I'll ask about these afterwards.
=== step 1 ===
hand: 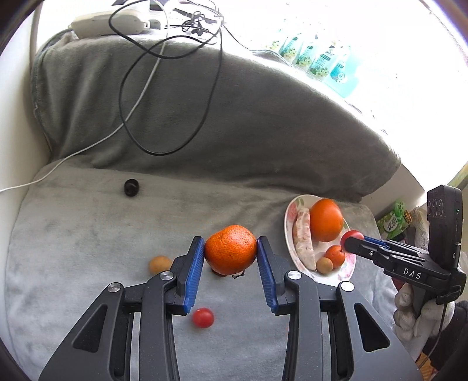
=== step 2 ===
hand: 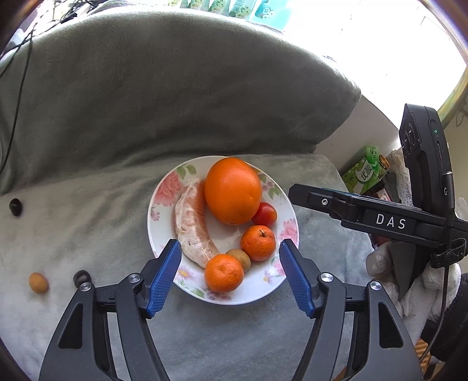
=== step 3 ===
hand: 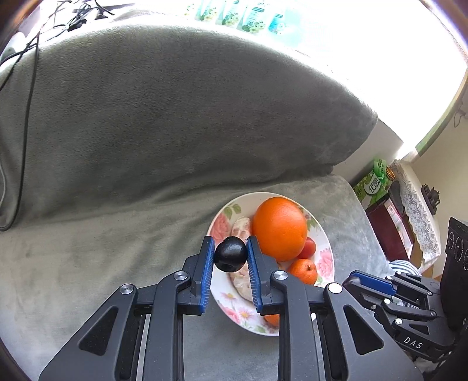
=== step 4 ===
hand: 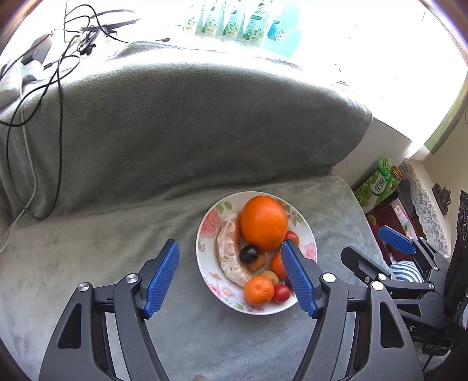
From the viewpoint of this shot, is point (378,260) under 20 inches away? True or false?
true
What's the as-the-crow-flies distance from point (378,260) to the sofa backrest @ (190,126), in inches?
18.5 inches
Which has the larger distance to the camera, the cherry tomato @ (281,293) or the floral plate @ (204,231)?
the floral plate
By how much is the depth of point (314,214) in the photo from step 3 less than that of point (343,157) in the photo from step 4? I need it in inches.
3.3 inches
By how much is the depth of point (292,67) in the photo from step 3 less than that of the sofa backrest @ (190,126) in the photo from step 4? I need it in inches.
2.3 inches
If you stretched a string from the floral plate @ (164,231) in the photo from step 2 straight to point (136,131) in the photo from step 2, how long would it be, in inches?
5.4 inches
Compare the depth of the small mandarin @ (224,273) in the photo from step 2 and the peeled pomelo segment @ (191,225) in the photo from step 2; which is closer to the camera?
the small mandarin
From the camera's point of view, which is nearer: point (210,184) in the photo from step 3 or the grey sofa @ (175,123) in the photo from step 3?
the grey sofa @ (175,123) in the photo from step 3
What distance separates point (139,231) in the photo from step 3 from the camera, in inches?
7.3 inches
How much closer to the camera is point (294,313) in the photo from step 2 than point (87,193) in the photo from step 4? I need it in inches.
1.5 inches
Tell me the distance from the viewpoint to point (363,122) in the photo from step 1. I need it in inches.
10.1 inches
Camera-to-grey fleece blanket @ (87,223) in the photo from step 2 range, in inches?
6.4 inches
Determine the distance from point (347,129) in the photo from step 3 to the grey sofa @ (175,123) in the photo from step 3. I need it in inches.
11.7 inches
